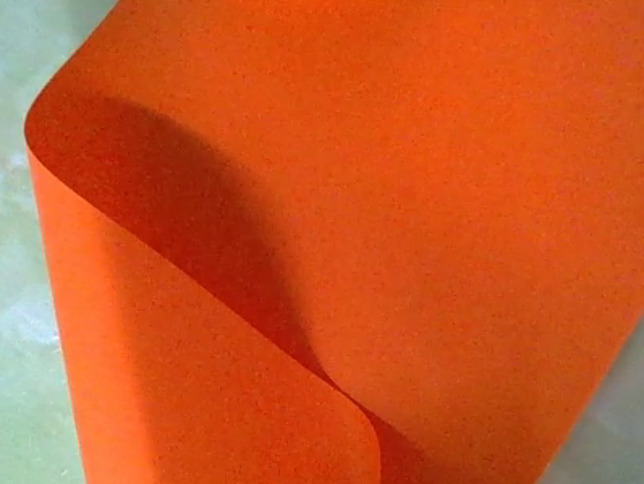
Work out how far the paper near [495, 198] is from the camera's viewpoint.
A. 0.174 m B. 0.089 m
B
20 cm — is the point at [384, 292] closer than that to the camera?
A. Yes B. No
A
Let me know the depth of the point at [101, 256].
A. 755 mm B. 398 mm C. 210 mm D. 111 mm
D
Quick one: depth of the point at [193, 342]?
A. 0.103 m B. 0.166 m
A
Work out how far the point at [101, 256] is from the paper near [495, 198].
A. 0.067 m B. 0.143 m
A
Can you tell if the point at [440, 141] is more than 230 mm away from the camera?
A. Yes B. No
B
